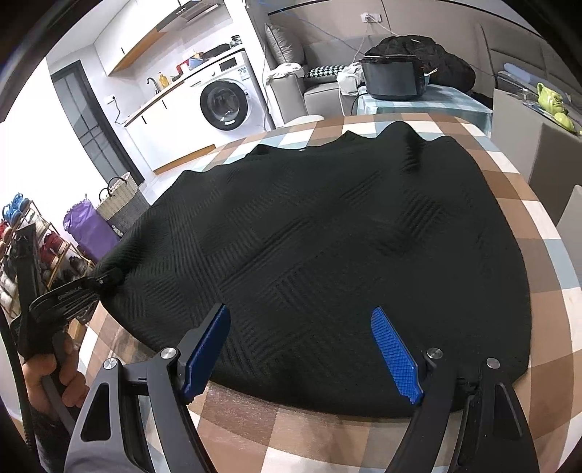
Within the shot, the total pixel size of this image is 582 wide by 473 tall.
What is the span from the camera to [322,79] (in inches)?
50.98

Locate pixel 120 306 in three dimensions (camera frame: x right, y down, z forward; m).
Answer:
(-0.205, 0.063, 0.187)

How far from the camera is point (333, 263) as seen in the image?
17.8cm

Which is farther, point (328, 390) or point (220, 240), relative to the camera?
point (220, 240)

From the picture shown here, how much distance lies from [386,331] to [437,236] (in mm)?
111

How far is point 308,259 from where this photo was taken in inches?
7.38

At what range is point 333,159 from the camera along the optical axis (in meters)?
0.288

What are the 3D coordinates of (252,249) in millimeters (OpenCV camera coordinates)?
(-46, -2, 212)

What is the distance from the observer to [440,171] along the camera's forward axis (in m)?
0.209

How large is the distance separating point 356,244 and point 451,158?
18.9cm

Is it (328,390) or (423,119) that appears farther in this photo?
(423,119)

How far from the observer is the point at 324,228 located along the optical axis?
207 mm

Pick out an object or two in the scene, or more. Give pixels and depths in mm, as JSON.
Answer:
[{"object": "black cooker", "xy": [394, 78], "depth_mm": 667}, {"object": "garment", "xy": [327, 247], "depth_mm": 189}]

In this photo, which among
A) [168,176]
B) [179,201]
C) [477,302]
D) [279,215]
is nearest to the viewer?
[477,302]

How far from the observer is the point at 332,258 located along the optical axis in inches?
7.12

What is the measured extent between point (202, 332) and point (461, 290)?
16.5cm

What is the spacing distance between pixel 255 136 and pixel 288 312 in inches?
20.60

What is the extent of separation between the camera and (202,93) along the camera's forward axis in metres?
1.439
